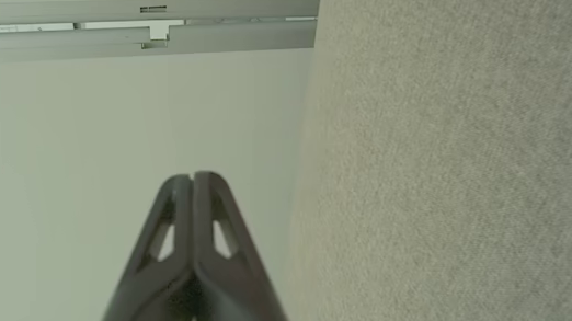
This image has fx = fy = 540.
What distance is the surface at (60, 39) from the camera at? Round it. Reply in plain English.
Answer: Around 0.59 m.
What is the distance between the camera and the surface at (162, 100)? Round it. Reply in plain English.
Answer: Looks like 0.67 m.
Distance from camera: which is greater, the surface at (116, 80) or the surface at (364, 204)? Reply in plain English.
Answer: Farther: the surface at (116, 80)
